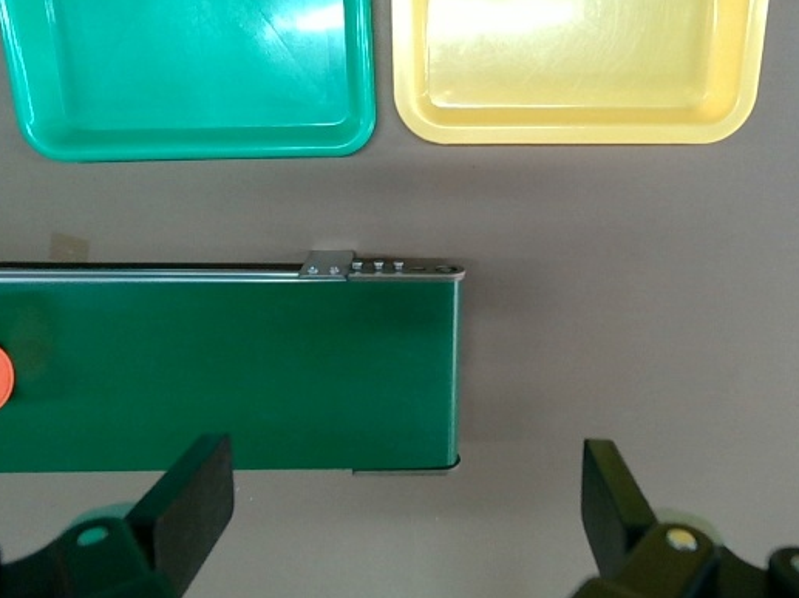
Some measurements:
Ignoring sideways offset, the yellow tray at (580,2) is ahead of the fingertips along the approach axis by 0.30 m.
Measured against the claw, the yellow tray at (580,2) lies right.
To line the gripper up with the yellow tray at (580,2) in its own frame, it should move 0.11 m to the right and 0.20 m up.
